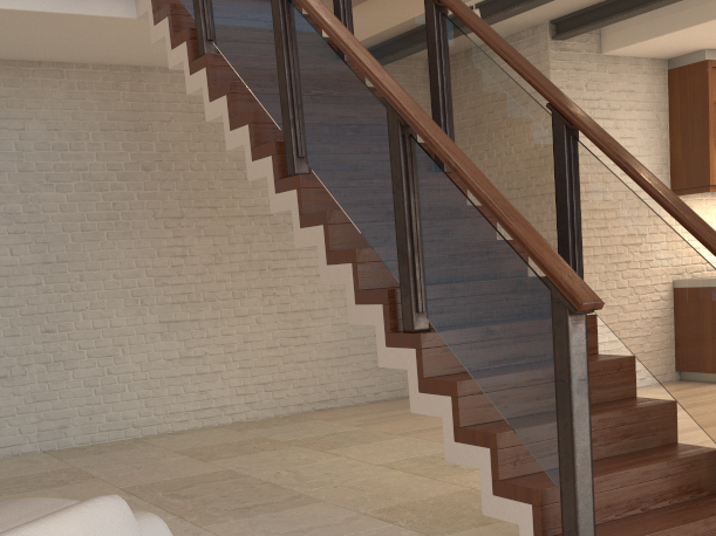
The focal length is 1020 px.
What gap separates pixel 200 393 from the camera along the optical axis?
28.2 feet

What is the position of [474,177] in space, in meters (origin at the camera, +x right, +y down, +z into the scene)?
(0.44, -0.34, 4.00)

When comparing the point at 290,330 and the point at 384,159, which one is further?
the point at 290,330

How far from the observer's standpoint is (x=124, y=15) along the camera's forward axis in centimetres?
702

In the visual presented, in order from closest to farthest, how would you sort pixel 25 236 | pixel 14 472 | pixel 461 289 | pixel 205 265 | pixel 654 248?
1. pixel 461 289
2. pixel 654 248
3. pixel 14 472
4. pixel 25 236
5. pixel 205 265

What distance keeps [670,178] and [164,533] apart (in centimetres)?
753

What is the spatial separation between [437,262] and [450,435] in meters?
0.72

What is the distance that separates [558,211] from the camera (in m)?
4.90

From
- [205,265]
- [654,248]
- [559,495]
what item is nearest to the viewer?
[559,495]

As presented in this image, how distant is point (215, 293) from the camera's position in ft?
28.5

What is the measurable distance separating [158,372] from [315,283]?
160 centimetres

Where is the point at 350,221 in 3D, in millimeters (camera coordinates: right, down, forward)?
(-30, -214, 5061)

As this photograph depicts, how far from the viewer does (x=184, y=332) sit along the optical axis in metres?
8.55

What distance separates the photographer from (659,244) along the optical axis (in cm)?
439

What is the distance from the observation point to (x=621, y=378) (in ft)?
15.0

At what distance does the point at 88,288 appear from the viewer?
8202mm

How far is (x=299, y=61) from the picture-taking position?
523cm

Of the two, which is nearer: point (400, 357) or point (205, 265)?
point (400, 357)

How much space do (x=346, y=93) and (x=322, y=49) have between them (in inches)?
11.4

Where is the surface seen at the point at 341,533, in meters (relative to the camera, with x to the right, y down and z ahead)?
(-0.08, 1.22, 4.66)

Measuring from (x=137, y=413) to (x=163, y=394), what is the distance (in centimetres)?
26

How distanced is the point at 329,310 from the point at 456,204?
5140mm

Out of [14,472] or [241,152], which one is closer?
[14,472]
